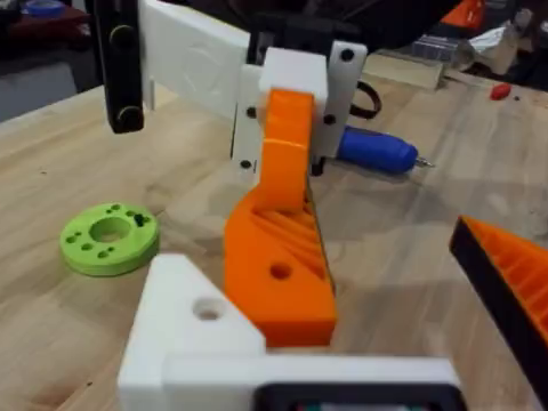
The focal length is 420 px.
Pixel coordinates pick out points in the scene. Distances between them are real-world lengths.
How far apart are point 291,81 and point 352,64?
0.186ft

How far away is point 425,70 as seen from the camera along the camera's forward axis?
0.797 meters

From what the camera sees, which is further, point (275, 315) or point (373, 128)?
point (373, 128)

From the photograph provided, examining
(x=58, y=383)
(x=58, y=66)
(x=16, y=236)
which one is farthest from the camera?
(x=58, y=66)

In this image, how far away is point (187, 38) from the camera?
0.274 m

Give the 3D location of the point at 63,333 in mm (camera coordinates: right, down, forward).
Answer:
(-165, 101, 320)

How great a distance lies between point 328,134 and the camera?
0.257 metres

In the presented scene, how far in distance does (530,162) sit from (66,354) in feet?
2.041

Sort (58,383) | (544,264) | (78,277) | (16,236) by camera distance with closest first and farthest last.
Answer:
(544,264)
(58,383)
(78,277)
(16,236)

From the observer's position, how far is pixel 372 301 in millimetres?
372

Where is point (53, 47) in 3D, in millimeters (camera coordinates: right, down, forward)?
(-788, -564, 1468)

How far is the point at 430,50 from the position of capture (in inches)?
30.50

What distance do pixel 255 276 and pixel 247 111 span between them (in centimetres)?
13.3

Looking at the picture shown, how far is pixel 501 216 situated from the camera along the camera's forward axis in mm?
491

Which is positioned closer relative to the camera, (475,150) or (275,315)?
(275,315)

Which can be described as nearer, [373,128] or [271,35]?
[271,35]

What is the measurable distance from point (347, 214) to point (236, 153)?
0.232 m

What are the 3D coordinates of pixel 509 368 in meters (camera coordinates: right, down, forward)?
(0.185, 0.128, 0.330)

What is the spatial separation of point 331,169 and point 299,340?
16.58 inches

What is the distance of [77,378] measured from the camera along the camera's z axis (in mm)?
292

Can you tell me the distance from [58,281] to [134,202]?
12.5 centimetres

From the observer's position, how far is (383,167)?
1.757ft

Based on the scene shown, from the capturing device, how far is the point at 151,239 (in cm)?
38.7
